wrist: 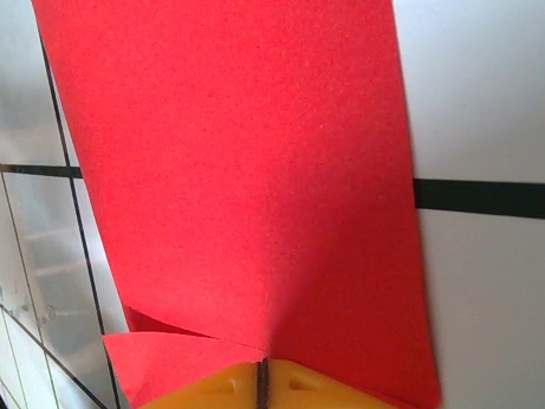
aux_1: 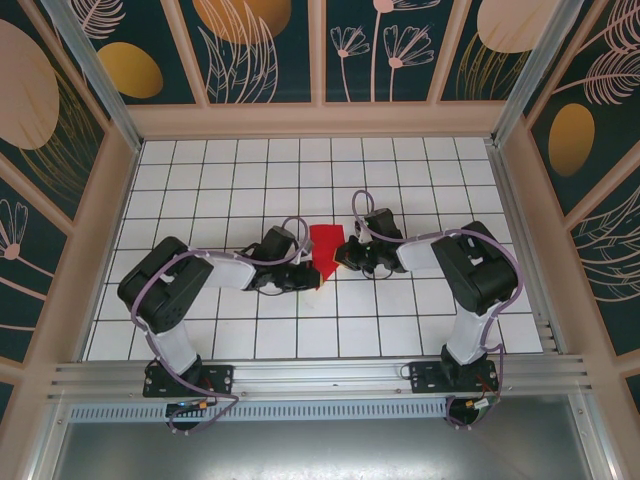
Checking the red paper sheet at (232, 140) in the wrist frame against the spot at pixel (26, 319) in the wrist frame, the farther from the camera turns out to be the spot at pixel (26, 319) in the wrist frame.
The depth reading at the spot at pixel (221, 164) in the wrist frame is 91 millimetres.
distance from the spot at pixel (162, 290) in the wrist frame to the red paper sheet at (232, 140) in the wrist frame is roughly 54 millimetres
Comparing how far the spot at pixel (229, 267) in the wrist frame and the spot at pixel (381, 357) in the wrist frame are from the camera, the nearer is the spot at pixel (381, 357) in the wrist frame.
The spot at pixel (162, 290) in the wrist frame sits 122 millimetres from the camera.
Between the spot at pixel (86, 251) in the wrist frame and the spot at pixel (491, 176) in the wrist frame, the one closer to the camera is the spot at pixel (491, 176) in the wrist frame.
